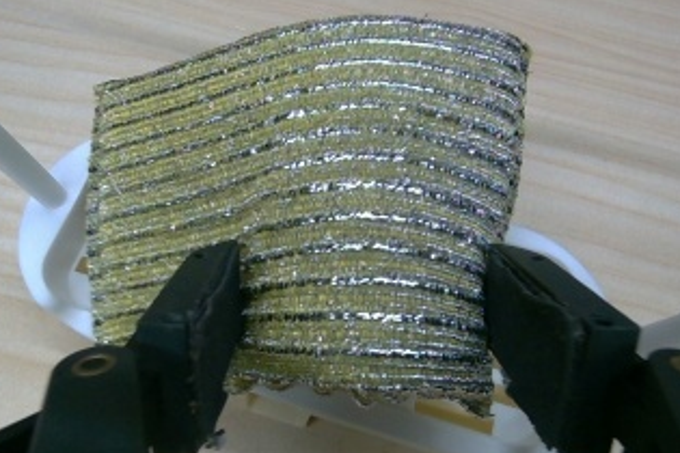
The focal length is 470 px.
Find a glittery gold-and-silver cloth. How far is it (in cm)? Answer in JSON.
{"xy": [305, 195], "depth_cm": 8.4}
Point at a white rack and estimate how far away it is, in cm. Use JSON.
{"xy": [48, 249], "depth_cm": 13.1}
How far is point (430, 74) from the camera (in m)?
0.085
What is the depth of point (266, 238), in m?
0.086
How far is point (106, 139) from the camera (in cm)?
10.5
